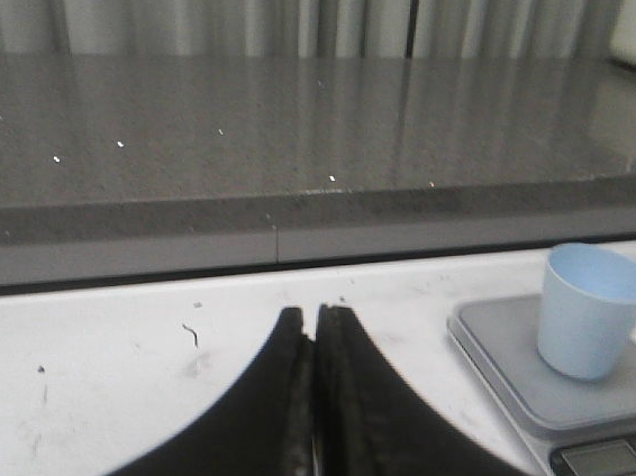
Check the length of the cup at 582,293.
10.3 cm
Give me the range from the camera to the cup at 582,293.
38.8 cm
